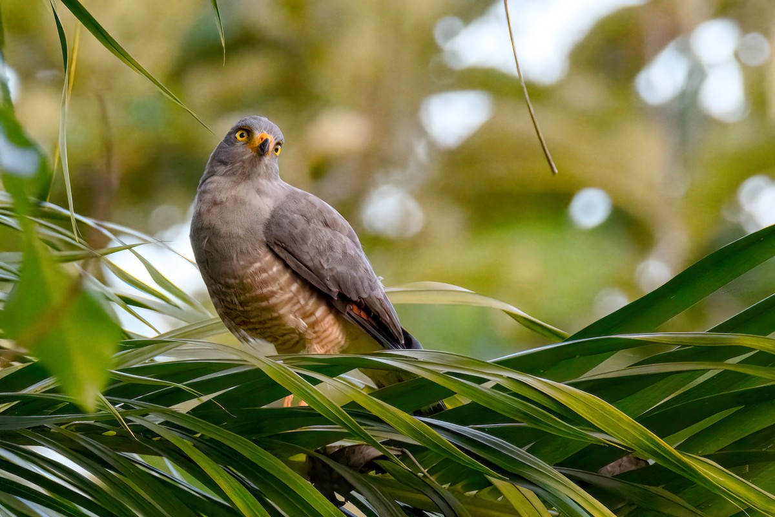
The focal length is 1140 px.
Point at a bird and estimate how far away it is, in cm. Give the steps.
Location: (285, 257)
Edges: (210, 155), (383, 385)
Size in pixels = √((383 - 210)² + (385 - 155)²) = 288 px
Real size ≈ 27.0 cm
Distance from the camera = focal length × real size / size in pixels = 1140 × 27.0 / 288 = 106.9 cm
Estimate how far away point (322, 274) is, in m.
1.071
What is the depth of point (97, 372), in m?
0.459
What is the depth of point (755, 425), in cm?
65.9
